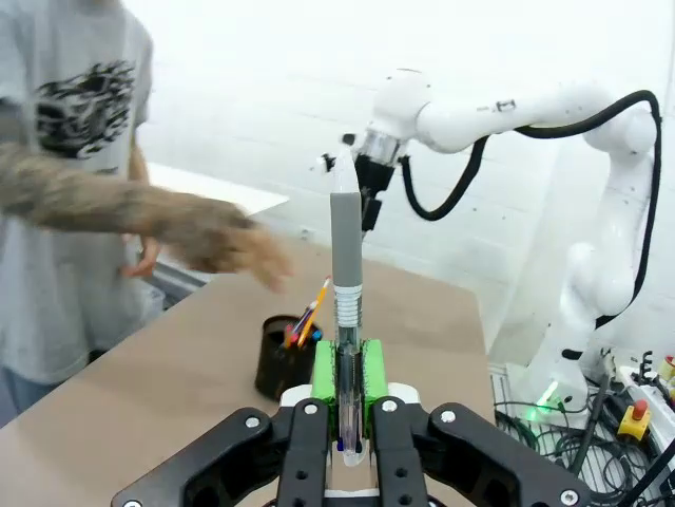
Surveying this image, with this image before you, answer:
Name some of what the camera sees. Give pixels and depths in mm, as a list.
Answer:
- holder [282, 362]: 475 mm

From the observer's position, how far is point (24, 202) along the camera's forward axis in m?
0.365

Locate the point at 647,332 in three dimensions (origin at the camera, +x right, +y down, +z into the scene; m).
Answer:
(1.820, 0.429, 1.687)

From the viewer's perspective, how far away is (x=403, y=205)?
1.901 m

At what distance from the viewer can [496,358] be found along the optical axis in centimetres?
199.5

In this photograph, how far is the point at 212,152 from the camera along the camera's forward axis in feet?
6.868

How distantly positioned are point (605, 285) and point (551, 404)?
0.319 meters

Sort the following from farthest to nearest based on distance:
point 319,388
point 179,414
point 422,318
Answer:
point 422,318 → point 179,414 → point 319,388

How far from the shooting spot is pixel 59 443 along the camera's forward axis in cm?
32.4

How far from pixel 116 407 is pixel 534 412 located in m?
0.846

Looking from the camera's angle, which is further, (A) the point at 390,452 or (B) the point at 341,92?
(B) the point at 341,92

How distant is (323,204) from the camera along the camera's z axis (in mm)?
2018

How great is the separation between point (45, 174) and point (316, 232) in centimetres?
172.8

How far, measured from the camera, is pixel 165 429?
40.2 centimetres

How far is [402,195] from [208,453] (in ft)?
6.155

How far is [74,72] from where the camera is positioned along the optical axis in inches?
16.18

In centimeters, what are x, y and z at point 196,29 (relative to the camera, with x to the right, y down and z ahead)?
(-83.3, -136.4, 188.0)

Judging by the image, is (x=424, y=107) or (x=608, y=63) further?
(x=608, y=63)
